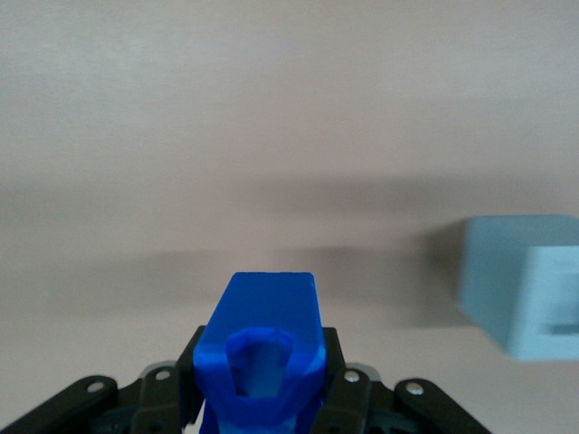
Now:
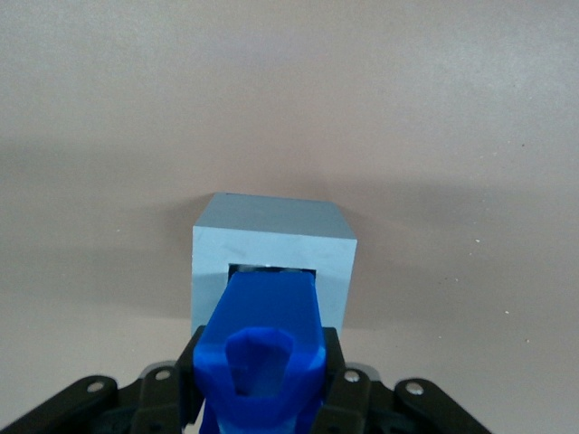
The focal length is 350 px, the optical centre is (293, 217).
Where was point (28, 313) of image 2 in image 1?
hidden
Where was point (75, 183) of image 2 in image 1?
[356, 221]
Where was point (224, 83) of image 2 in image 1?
[484, 127]
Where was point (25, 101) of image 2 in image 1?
[325, 159]
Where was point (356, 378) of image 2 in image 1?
on the gripper
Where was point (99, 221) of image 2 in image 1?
[372, 252]
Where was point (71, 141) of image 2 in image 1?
[357, 187]
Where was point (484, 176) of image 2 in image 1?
out of view
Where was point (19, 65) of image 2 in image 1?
[324, 131]
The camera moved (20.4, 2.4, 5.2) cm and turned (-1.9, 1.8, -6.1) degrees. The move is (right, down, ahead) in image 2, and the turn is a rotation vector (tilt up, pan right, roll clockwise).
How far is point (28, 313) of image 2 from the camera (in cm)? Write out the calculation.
Same point in image 1: hidden, so can't triangulate
Depth ≈ 28.1 cm
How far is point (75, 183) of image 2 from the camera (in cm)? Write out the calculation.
Same point in image 1: (356, 221)
Lens distortion: small
Corrected for the turn = (356, 221) rotated by (1.9, -1.8, 6.1) degrees = (345, 215)
Shift in x = 345 − 75 = 270 px
Pixels from centre = 345 − 293 = 52 px
Depth = (focal length × move right − pixels from centre × move ahead) ÷ shift = (350 × 20.4 − 52 × 5.2) ÷ 270 = (7140 − 270.4) ÷ 270 = 6869.6 ÷ 270 = 25.4 cm
